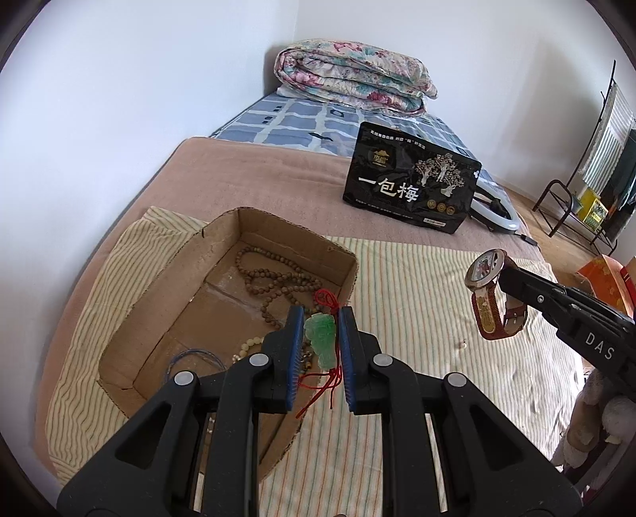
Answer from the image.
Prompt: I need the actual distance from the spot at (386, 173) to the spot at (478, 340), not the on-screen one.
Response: The distance is about 30.4 cm.

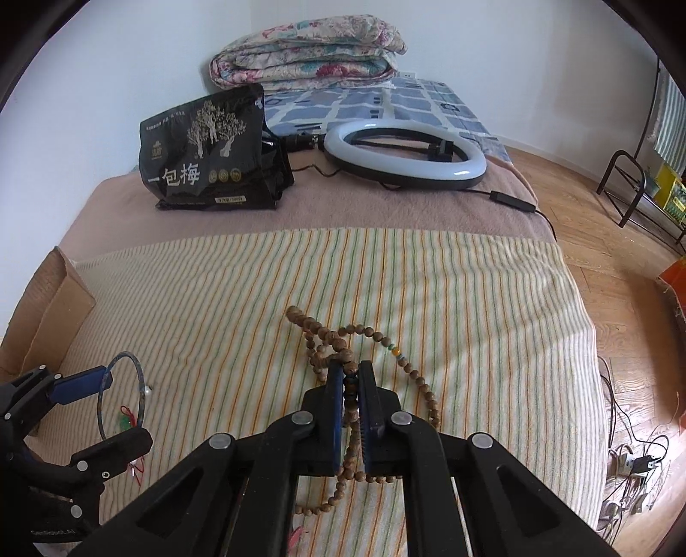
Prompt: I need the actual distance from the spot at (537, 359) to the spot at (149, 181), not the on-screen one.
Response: The distance is about 51.8 cm.

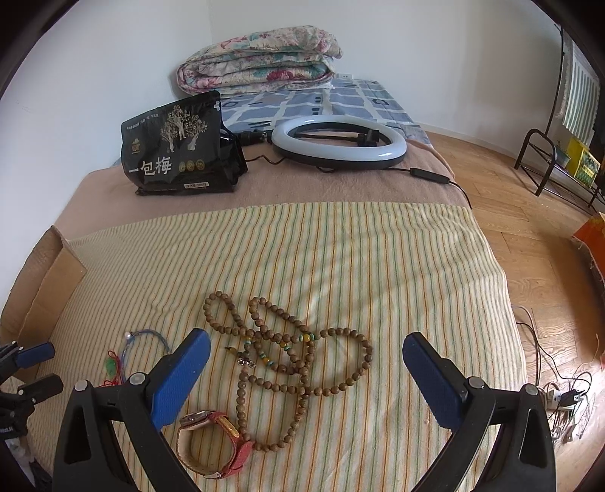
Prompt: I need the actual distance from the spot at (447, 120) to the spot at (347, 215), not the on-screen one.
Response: The distance is about 158.4 cm.

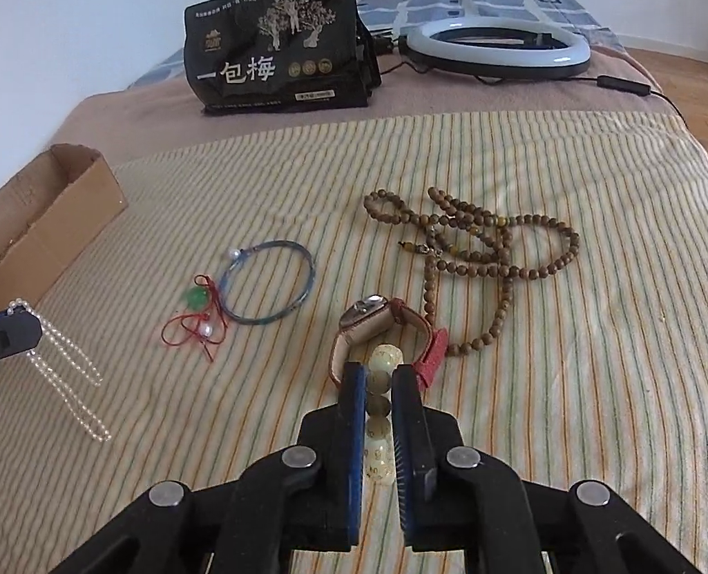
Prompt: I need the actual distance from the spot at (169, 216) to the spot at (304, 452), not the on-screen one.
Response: The distance is about 33.6 cm.

